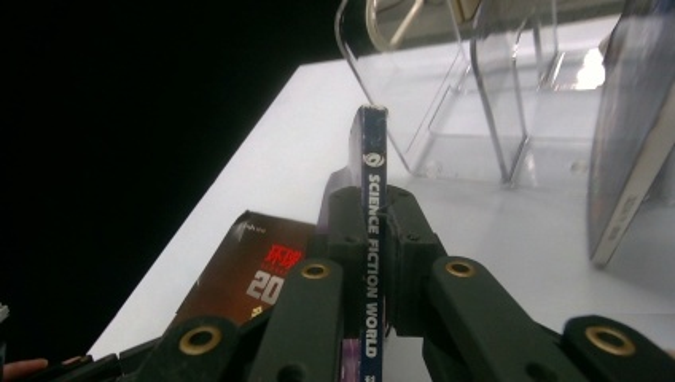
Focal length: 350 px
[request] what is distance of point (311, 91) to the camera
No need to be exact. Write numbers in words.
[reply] Forty-eight centimetres
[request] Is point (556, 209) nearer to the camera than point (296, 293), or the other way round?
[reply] Point (296, 293)
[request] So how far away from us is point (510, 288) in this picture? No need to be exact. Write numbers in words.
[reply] Twenty centimetres
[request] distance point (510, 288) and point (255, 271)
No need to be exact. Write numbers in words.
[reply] Twenty-one centimetres
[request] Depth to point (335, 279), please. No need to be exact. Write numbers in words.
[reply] Seven centimetres
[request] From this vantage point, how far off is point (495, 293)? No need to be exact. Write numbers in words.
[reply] Six centimetres
